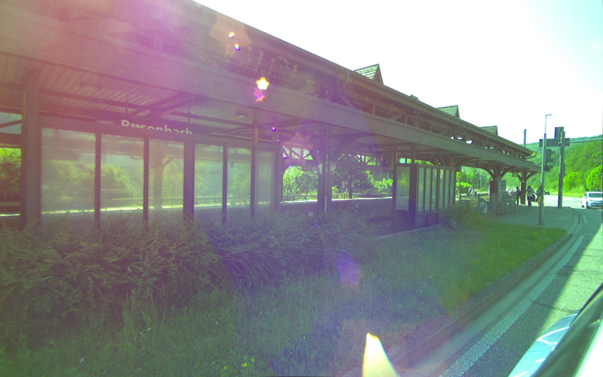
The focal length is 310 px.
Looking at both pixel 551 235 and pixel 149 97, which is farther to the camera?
pixel 551 235

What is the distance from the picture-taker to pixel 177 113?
6.43m

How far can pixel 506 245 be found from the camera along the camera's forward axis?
737 cm

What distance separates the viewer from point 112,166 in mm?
4184

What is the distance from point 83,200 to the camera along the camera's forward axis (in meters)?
17.3

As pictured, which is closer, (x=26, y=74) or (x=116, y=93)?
(x=26, y=74)

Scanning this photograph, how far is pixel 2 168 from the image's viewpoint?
15.8 m

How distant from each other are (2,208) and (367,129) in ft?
61.2

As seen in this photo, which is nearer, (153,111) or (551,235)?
(153,111)

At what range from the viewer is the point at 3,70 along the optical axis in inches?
152

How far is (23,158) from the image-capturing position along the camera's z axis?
16.1 m

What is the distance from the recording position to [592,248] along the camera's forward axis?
7.89 meters

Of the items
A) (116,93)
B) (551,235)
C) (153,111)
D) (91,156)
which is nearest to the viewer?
(91,156)

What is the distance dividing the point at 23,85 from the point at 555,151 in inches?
693

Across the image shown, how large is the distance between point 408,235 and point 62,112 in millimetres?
8634

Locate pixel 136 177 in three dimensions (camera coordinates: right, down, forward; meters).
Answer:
(-2.26, -0.09, 4.39)

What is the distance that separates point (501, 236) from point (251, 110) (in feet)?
24.1

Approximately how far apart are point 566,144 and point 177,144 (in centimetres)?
3138

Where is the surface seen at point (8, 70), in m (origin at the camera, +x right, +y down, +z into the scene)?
(-3.57, -1.36, 3.85)

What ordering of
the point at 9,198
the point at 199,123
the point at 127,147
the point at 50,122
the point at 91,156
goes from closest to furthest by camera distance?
the point at 50,122 < the point at 91,156 < the point at 127,147 < the point at 199,123 < the point at 9,198

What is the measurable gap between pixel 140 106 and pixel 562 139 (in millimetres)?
31754

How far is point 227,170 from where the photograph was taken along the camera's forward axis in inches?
211

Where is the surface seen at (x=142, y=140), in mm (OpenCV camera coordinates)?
(-2184, -604, 4399)
